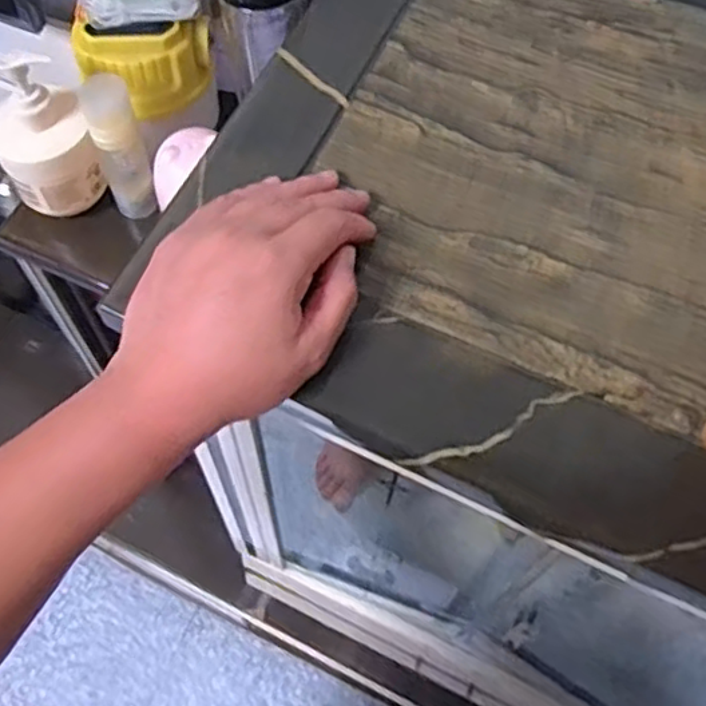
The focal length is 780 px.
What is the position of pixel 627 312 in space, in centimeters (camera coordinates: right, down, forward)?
(14.0, -2.4, 42.3)

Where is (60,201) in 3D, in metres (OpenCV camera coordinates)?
(-0.224, -0.116, 0.571)

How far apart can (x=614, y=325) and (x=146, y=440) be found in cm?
24.2

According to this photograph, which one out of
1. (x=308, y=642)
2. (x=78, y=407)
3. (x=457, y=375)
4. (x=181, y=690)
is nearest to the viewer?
(x=78, y=407)

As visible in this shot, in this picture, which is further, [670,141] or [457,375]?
[670,141]

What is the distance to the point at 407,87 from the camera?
0.485m

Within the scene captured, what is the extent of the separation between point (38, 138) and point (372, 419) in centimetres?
32.8

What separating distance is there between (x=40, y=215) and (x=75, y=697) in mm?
1055

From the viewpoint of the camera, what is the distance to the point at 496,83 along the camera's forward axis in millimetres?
487

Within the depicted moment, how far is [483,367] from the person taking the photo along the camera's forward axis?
0.406 m

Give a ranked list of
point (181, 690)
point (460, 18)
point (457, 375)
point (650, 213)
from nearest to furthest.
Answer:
point (457, 375)
point (650, 213)
point (460, 18)
point (181, 690)

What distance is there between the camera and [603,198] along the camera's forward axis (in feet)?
1.491

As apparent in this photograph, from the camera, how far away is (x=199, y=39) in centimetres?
55.4

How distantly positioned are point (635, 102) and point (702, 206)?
80 millimetres

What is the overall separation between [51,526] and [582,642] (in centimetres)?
52.9

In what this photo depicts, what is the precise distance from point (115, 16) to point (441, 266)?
299 mm

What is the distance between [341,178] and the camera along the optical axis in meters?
0.447

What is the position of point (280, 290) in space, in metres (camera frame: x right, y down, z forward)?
(-0.034, -0.030, 0.358)

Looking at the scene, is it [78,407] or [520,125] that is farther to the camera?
[520,125]

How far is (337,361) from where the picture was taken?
41.8 centimetres

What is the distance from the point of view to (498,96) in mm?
481

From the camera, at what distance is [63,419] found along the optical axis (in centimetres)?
36.2
